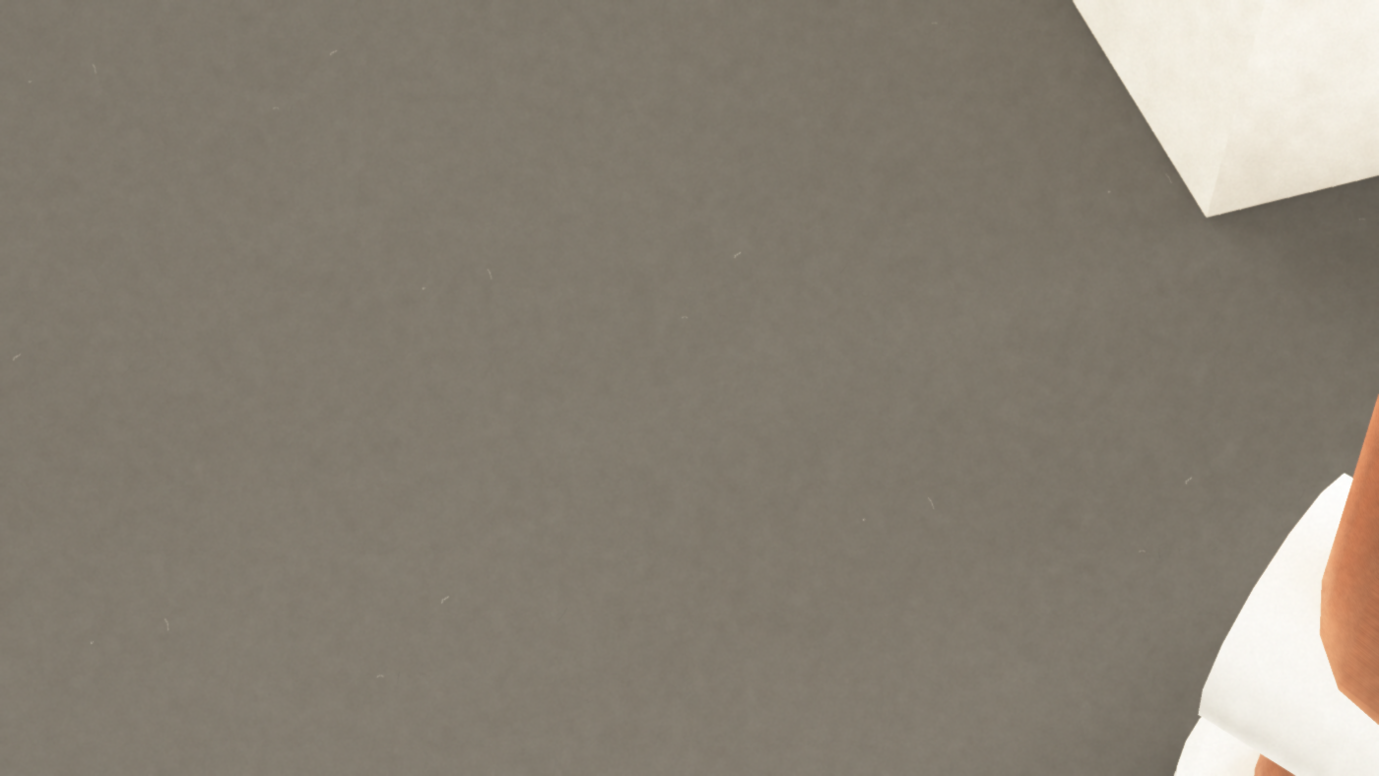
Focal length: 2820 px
[request] What's the range from the camera to the spot at (1363, 176)?
[reply] 35.6 inches
[request] How far away does the spot at (1243, 583) sit from the point where this was shot?
[reply] 31.7 inches
[request] Q: distance between the spot at (1263, 643) and the spot at (1363, 176)?
[reply] 11.6 inches
